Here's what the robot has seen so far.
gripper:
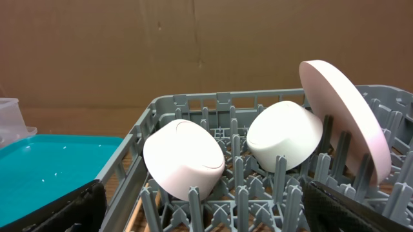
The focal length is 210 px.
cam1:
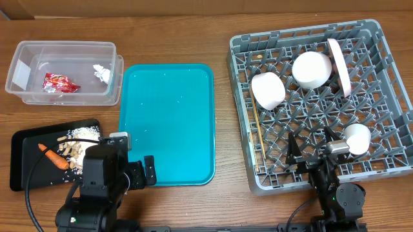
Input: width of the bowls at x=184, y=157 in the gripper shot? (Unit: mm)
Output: 104 millimetres
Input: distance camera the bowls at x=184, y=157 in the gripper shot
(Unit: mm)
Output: 245 millimetres
